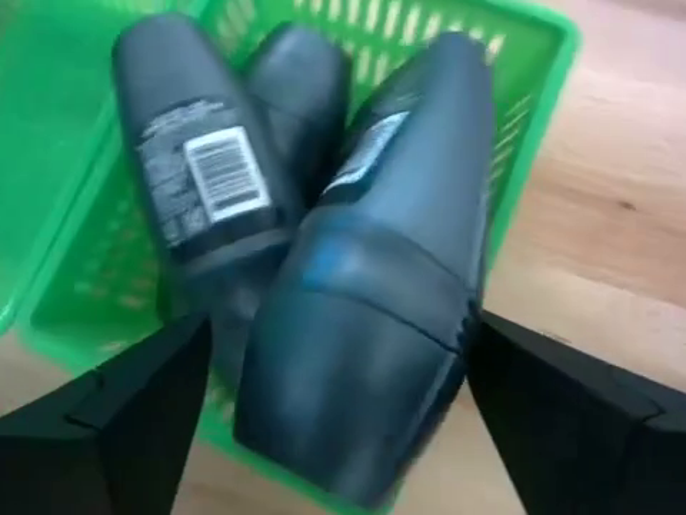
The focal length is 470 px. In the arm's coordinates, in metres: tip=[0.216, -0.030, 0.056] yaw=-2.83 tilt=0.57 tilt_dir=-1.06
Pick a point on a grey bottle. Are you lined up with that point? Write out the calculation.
Grey bottle: pixel (382, 272)
Spot straight below the gripper: (347, 336)
Error right in the picture: about 0.007 m
Error up in the picture: about 0.011 m
Picture right, in the arm's axes = (cos(yaw), sin(yaw)) = (cos(-2.83), sin(-2.83)) = (-0.952, -0.307)
Picture up, in the arm's axes = (-sin(yaw), cos(yaw)) = (0.307, -0.952)
Move = error right * picture right + error up * picture up = 0.007 * (-0.952, -0.307) + 0.011 * (0.307, -0.952) = (-0.003, -0.013) m
Goal = tip + move = (0.216, -0.030) + (-0.003, -0.013) = (0.213, -0.043) m
Distance to move = sqrt((-0.003)^2 + (-0.013)^2) = 0.013 m
Lined up (within 0.02 m)? 0.013 < 0.02, so yes
